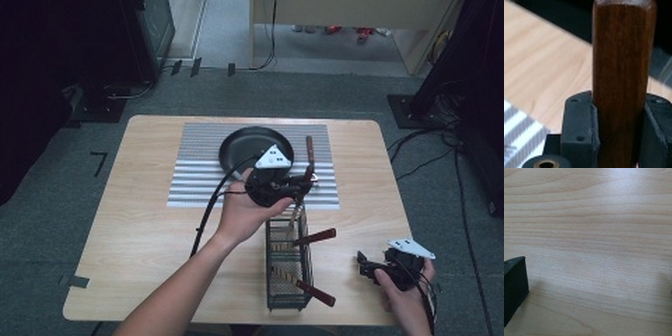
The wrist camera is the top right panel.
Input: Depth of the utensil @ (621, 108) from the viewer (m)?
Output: roughly 0.092 m
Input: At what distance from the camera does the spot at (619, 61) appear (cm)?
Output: roughly 8.7 cm
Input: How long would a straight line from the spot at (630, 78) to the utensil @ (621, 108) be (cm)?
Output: roughly 1.0 cm
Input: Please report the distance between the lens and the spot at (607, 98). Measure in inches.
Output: roughly 3.6 in
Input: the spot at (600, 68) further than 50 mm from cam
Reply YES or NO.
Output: YES
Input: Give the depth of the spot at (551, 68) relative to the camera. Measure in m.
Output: roughly 0.420 m
